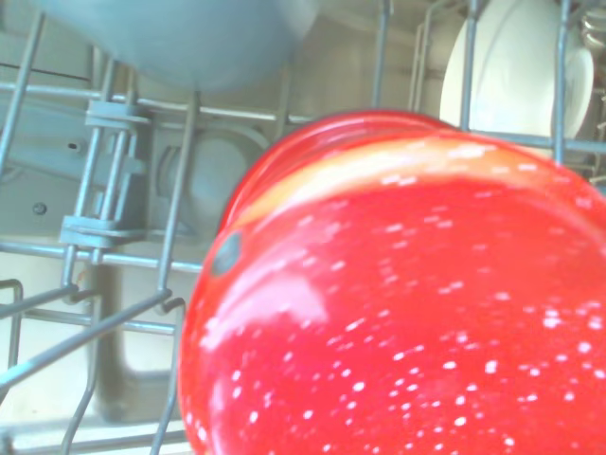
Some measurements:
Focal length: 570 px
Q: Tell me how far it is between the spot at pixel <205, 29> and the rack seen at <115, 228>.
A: ~3.2 inches.
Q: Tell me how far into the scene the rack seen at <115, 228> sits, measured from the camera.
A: ~7.5 inches.
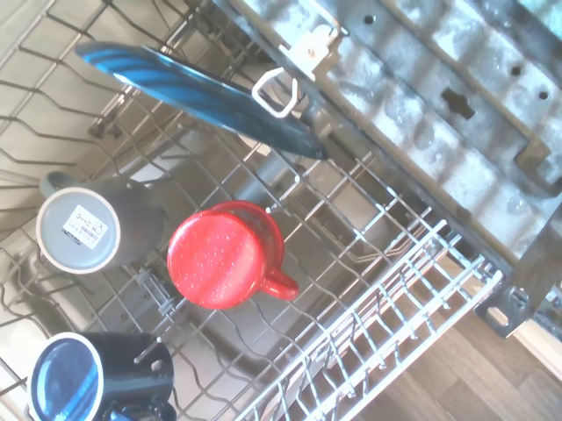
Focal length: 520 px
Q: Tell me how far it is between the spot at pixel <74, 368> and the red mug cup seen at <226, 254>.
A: ~6.8 inches.
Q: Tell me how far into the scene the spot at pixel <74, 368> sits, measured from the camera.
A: ~17.8 inches.
